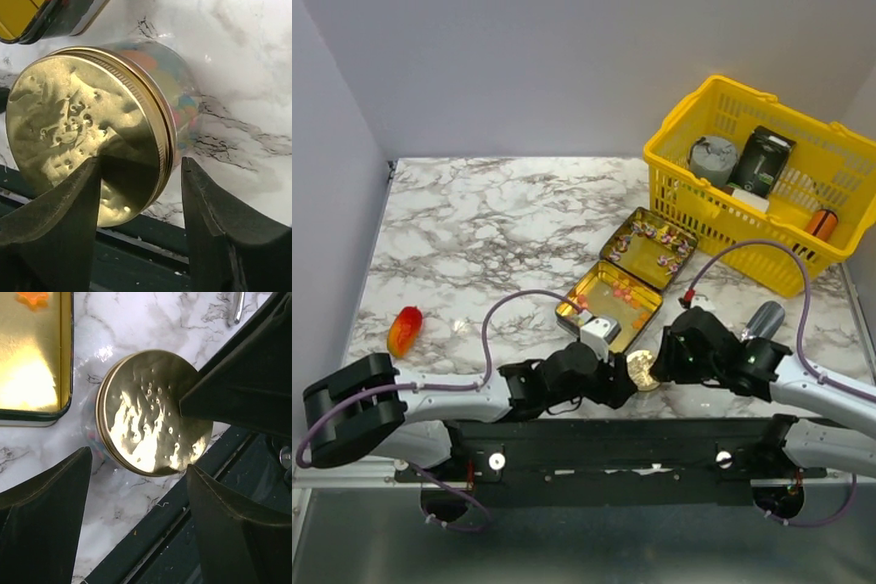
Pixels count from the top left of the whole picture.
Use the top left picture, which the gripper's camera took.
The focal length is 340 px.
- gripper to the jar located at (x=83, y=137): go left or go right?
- left
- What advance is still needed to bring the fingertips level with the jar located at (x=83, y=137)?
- ~0.010m
